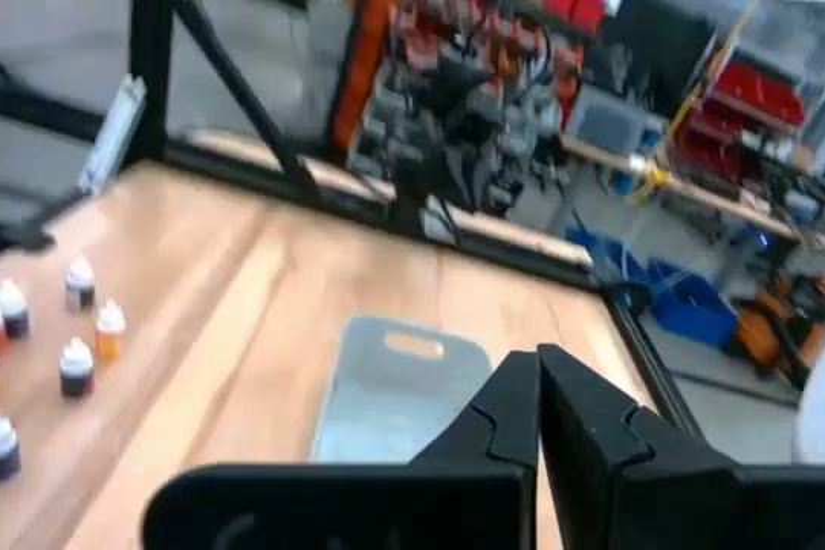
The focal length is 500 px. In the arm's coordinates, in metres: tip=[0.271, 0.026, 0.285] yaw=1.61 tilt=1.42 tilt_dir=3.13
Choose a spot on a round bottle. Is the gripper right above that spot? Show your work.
Round bottle: pixel (77, 365)
Going straight down, the gripper lands: below the image
Offset right in the image ~ -0.232 m
Offset up in the image ~ 0.189 m
Image right, in the arm's axes = (cos(yaw), sin(yaw)) = (cos(1.61), sin(1.61)) = (-0.039, 0.999)
Image up, in the arm's axes = (-sin(yaw), cos(yaw)) = (-0.999, -0.039)
Move = offset right * image right + offset up * image up = -0.232 * (-0.039, 0.999) + 0.189 * (-0.999, -0.039) = (-0.180, -0.239) m
Target = tip + move = (0.271, 0.026) + (-0.180, -0.239) = (0.091, -0.213) m
Length of the move = sqrt((-0.180)**2 + (-0.239)**2) = 0.299 m
Lined up (within 0.02 m)? 0.299 >= 0.02, so no
